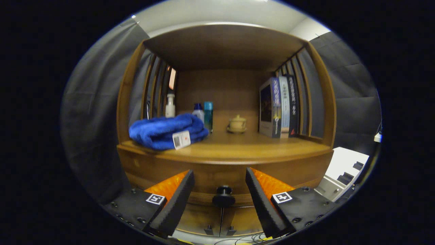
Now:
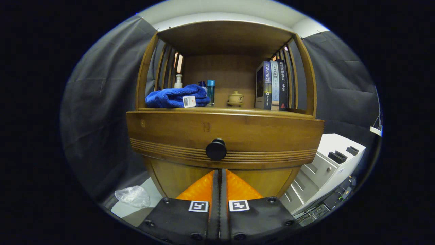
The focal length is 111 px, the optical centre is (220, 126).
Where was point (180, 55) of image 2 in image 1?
[173, 70]
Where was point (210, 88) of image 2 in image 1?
[207, 113]
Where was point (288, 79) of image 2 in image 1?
[299, 99]
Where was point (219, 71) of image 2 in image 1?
[217, 89]
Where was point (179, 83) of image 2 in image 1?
[171, 105]
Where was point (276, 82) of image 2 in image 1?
[286, 105]
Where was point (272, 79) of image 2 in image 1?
[282, 101]
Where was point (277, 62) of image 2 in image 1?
[286, 79]
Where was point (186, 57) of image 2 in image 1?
[179, 72]
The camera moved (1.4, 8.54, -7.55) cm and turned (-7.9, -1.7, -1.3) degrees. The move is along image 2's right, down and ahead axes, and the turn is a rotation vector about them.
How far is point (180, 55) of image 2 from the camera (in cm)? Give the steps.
In image 1: (173, 70)
Lens distortion: too large to triangulate
Depth by eye ≈ 54.0 cm
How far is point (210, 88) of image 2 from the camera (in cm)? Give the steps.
In image 1: (207, 113)
Lens distortion: too large to triangulate
Depth by eye ≈ 54.7 cm
